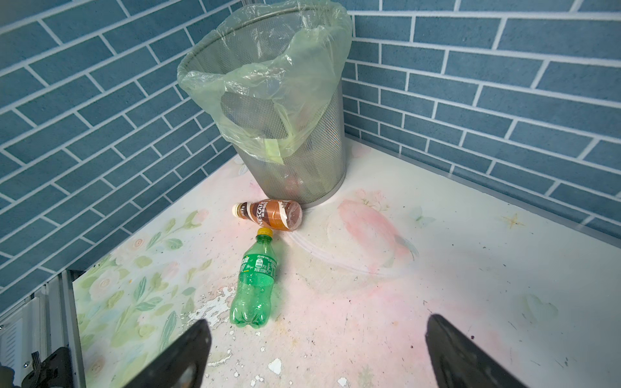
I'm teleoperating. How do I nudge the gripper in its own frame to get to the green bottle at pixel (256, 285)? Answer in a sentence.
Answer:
Move the gripper 9.4 cm to the left, 18.4 cm down and 20.1 cm forward.
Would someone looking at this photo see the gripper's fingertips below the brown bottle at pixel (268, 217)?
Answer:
Yes.
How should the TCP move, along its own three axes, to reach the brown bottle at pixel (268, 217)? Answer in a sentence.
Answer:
The fingertips will meet the brown bottle at pixel (268, 217) after a gripper-frame move of 8.8 cm to the left, 13.1 cm down and 31.5 cm forward.
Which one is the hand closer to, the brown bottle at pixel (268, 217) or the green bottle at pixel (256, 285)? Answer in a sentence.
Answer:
The green bottle is the nearer one.
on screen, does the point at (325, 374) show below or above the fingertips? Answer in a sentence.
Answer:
In the camera image, the point at (325, 374) is below the fingertips.
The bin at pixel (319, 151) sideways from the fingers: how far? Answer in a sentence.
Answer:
That's 1.2 cm to the right.
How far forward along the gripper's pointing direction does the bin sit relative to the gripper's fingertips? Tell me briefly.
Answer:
Estimated 33.3 cm.
